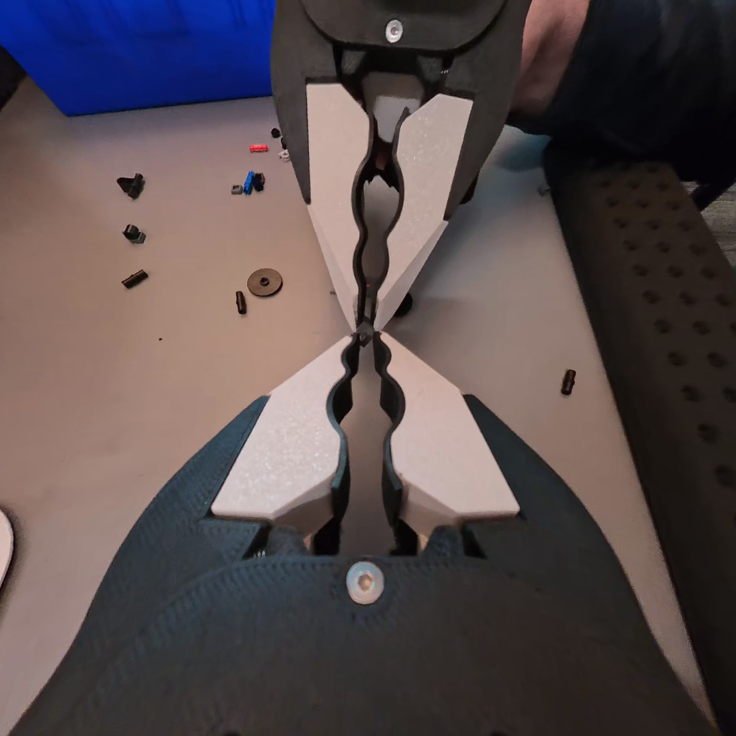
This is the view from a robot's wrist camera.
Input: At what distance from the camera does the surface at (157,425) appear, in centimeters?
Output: 17.8 cm
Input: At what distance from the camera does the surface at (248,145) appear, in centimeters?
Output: 27.8 cm
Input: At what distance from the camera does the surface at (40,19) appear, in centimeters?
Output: 22.9 cm
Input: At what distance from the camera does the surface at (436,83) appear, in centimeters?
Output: 11.5 cm
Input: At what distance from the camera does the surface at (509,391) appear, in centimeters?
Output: 19.1 cm
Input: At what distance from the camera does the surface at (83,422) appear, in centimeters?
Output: 17.8 cm
